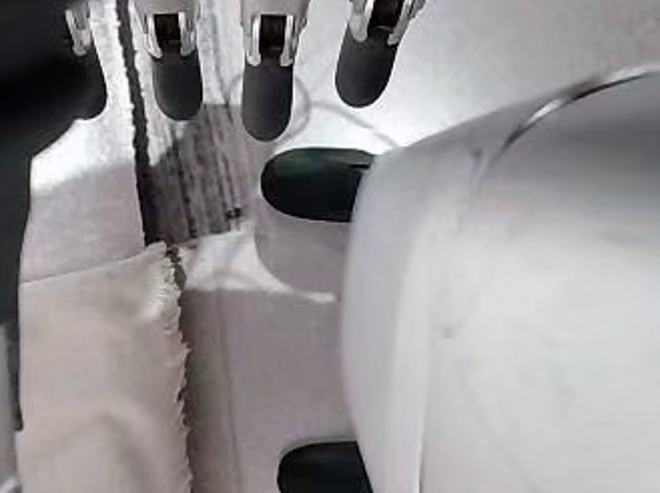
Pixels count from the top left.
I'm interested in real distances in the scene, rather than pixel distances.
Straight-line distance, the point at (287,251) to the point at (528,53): 28.2 centimeters.
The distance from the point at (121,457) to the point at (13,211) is 47.7 centimeters.
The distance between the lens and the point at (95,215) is 47.9 centimeters.
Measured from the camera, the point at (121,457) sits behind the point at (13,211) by 42.2 centimeters.
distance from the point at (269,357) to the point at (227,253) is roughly 11.1 centimeters
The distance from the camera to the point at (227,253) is 58.5 centimeters.
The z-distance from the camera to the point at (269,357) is 61.2 centimeters.
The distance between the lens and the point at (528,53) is 64.5 centimeters.
